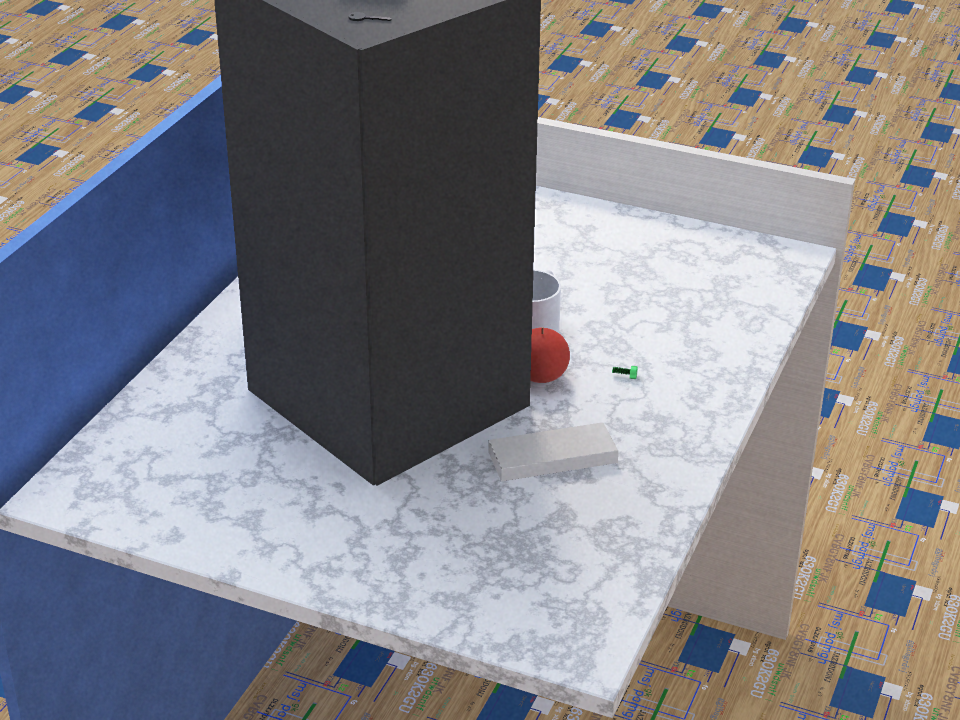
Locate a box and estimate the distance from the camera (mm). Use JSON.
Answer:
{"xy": [552, 451], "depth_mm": 2273}

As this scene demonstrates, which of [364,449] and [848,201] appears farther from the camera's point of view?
[848,201]

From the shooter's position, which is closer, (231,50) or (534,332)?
(231,50)

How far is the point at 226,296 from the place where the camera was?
8.591 feet

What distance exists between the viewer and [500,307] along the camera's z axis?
2256 mm

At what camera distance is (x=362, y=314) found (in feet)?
6.901

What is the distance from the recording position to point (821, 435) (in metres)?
3.744

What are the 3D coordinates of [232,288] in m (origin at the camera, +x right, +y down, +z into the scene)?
(-0.377, -0.109, 2.637)

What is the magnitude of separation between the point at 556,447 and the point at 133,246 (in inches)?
25.72

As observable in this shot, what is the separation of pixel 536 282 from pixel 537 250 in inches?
7.76

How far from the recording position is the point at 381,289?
2088 mm

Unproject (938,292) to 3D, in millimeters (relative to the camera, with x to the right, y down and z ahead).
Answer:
(1119, -165, 4222)

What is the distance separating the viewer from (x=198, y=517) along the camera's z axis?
2192mm

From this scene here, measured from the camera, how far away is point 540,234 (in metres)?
2.776

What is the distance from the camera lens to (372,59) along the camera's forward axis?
6.282 ft

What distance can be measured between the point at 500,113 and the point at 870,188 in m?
2.758

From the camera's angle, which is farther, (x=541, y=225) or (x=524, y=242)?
(x=541, y=225)

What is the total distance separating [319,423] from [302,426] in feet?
0.161
